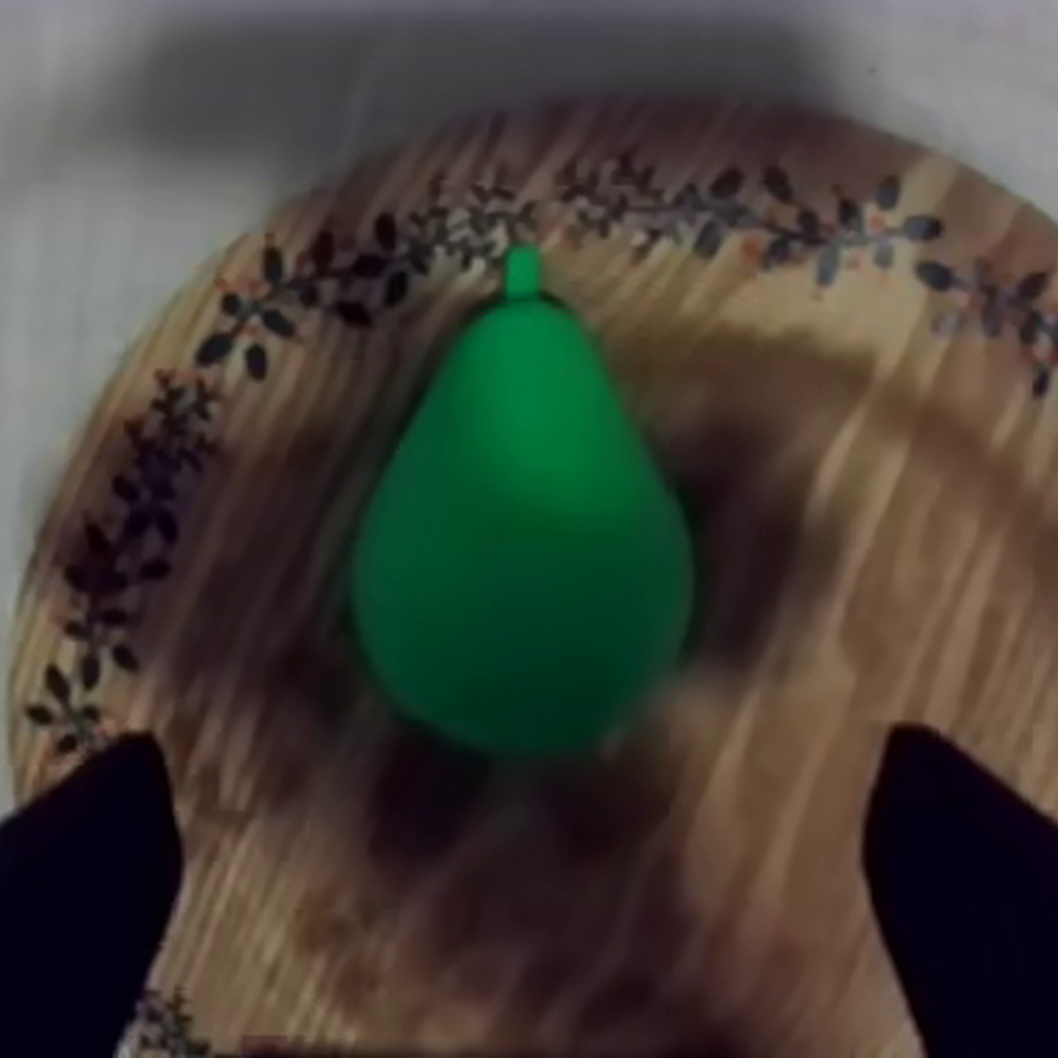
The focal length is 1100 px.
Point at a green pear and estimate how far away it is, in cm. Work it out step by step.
Position in the image: (524, 541)
Edge pixels: (435, 727), (621, 402)
Span in the image = √((621 − 435)² + (727 − 402)²) = 374 px
Actual span ≈ 6.6 cm
Distance from the camera = focal length × actual span / span in the image = 1100 × 6.6 / 374 = 19.4 cm
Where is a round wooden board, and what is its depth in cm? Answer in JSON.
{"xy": [924, 409], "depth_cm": 21.8}
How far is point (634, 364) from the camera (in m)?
0.22
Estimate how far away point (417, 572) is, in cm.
18.2
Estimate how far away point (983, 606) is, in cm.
22.6
